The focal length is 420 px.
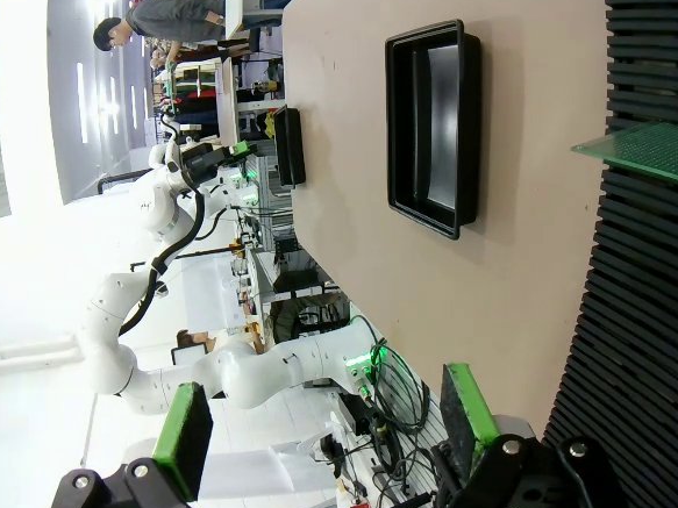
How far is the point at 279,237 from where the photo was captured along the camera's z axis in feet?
8.82

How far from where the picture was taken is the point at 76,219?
356.0 centimetres

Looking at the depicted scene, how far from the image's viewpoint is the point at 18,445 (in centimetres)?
267.9

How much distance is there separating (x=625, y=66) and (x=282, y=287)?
111.74 inches

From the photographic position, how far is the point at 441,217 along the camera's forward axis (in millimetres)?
397

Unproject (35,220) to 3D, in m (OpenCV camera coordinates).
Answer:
(-2.973, -0.363, 3.374)

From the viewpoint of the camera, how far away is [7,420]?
9.541ft

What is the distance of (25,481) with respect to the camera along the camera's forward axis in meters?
2.37

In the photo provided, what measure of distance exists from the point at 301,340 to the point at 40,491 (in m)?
3.09

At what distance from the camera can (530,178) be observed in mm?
298

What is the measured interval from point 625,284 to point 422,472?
0.80 meters

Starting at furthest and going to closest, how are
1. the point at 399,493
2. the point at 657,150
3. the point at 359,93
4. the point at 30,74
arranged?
the point at 30,74
the point at 399,493
the point at 359,93
the point at 657,150

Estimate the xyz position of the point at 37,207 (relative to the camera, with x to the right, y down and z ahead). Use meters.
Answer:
(-2.933, -0.485, 3.359)

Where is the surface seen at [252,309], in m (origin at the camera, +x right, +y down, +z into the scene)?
(-0.562, 0.361, 2.691)

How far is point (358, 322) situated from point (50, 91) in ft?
12.92

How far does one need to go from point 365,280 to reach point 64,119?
14.381 feet

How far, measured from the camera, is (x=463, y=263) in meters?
0.41

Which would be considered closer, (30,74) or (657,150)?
(657,150)

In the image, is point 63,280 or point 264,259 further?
point 63,280

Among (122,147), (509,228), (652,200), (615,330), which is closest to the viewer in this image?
(652,200)

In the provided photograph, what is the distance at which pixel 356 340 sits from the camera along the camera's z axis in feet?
3.39

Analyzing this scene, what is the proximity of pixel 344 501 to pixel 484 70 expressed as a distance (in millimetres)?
1330
